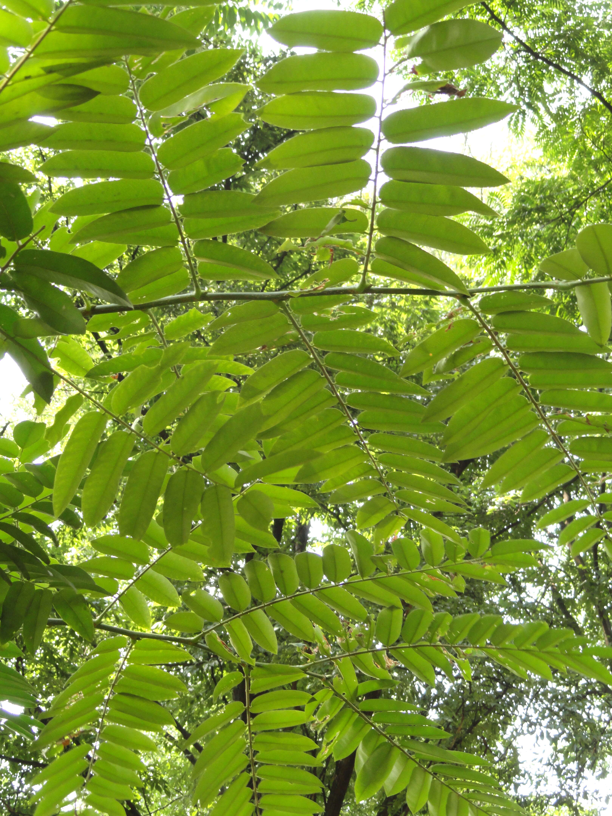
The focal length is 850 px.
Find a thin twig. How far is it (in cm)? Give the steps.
Location: (375, 184)
Endpoints: (362, 290), (387, 35)
Span in the image = sqrt((387 - 362)^2 + (290 - 35)^2) = 256 px
Real span: about 14.2 cm
Depth = focal length * real span / span in the image = 850 * 14.2 / 256 = 47.1 cm
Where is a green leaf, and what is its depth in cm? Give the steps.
Location: (126, 27)
Endpoints: (62, 15), (197, 42)
Span in the image = sqrt((197 - 62)^2 + (42 - 15)^2) = 138 px
Real span: about 5.8 cm
Depth = focal length * real span / span in the image = 850 * 5.8 / 138 = 35.7 cm
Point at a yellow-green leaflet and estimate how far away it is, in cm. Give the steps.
Location: (77, 458)
Endpoints: (54, 512), (96, 411)
Span in the image = sqrt((96 - 54)^2 + (512 - 411)^2) = 109 px
Real span: about 6.6 cm
Depth = focal length * real span / span in the image = 850 * 6.6 / 109 = 51.5 cm
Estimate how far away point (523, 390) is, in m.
0.543
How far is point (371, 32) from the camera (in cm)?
41.4
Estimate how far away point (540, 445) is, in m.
0.562
